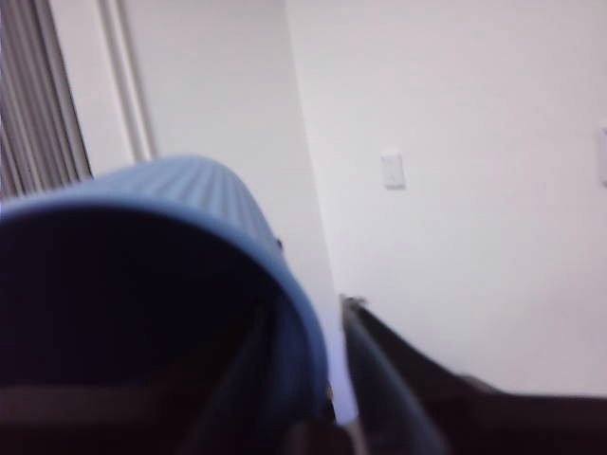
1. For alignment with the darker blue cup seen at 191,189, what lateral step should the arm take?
Left: 3.1 centimeters
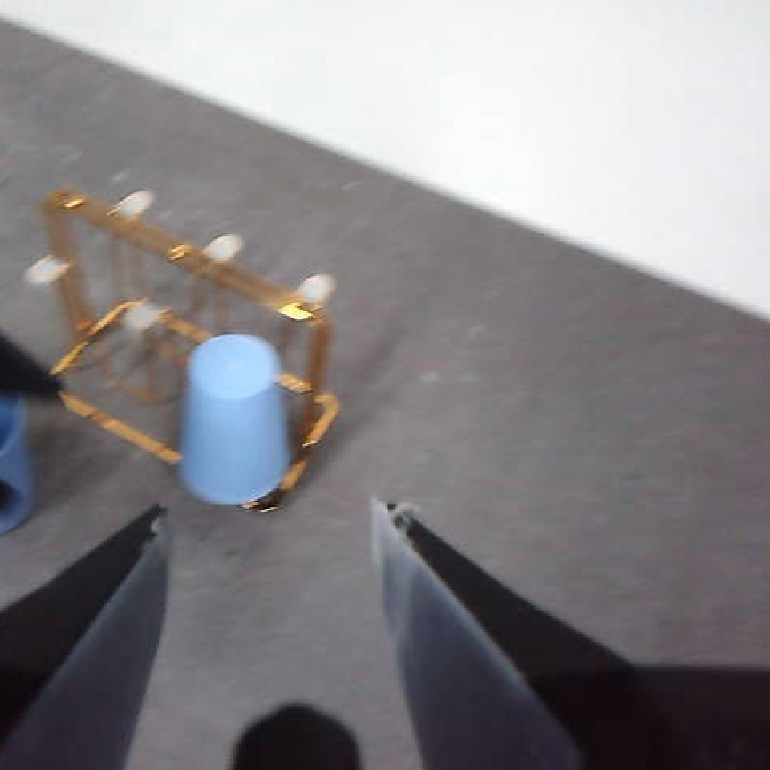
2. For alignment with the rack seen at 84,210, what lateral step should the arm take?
Left: 14.2 centimeters
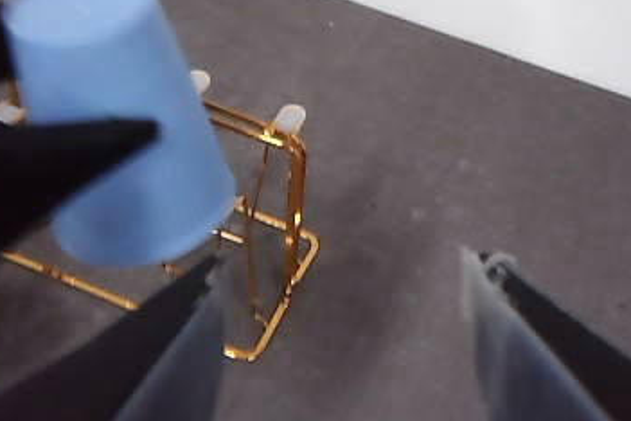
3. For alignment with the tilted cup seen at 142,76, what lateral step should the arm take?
Left: 9.0 centimeters
